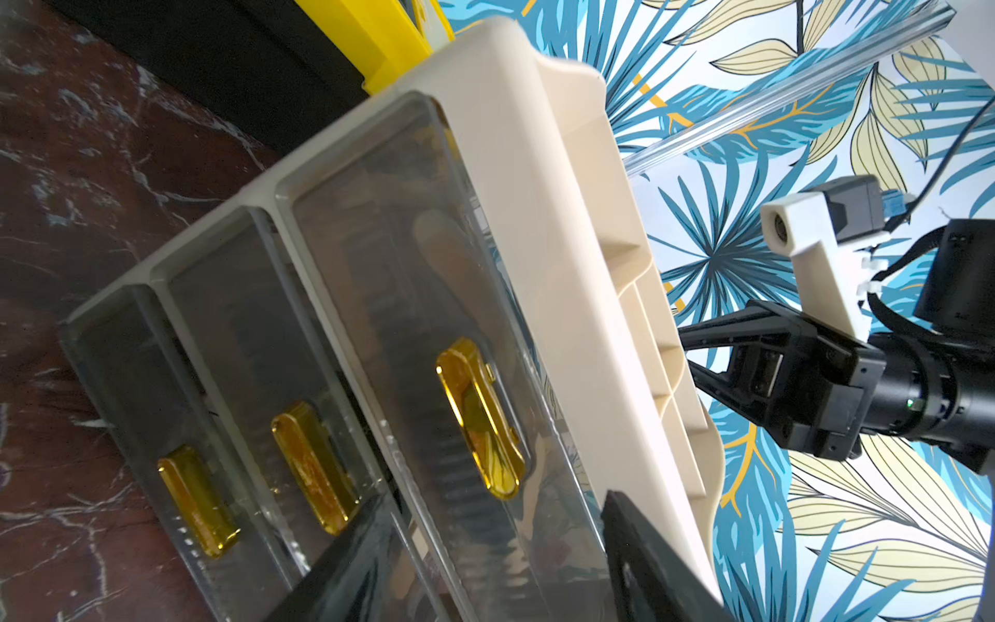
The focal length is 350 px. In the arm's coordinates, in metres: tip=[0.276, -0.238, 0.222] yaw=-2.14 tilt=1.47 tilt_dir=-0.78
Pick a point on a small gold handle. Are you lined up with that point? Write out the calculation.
Small gold handle: at (205, 514)
Where the gripper would land if lowered vertically: (71, 601)
Offset right in the image ≈ 0.001 m
Offset up in the image ≈ 0.022 m
Image right, in the arm's axes = (cos(yaw), sin(yaw)) = (cos(-2.14), sin(-2.14)) = (-0.539, -0.842)
Image up, in the arm's axes = (-sin(yaw), cos(yaw)) = (0.842, -0.539)
Move = offset right * image right + offset up * image up = 0.001 * (-0.539, -0.842) + 0.022 * (0.842, -0.539) = (0.018, -0.013) m
Goal = tip + move = (0.276, -0.238) + (0.018, -0.013) = (0.294, -0.251) m
Length of the move = sqrt(0.018^2 + (-0.013)^2) = 0.022 m
Lined up (within 0.02 m)? 0.022 >= 0.02, so no
